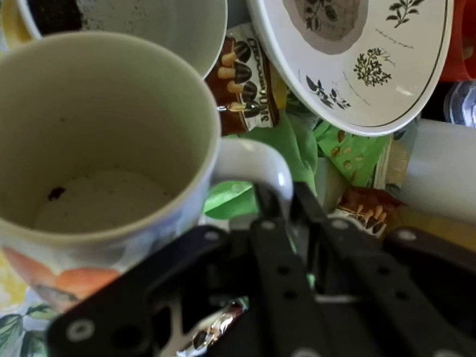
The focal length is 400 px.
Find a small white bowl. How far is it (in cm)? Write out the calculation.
Location: (157, 2)
Opposite edges: (82, 19), (227, 19)
Size in pixels = 227 - 82 = 145 px
Physical size ≈ 10.5 cm
Depth = focal length * physical size / size in pixels = 400 * 10.5 / 145 = 29.0 cm
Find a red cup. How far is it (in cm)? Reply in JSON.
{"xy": [463, 69], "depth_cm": 51.2}
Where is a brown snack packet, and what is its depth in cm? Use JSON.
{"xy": [239, 81], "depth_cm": 36.1}
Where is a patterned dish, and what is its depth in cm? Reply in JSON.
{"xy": [353, 18], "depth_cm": 47.3}
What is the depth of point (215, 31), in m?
0.294
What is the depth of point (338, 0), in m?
0.456
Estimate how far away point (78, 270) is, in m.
0.118
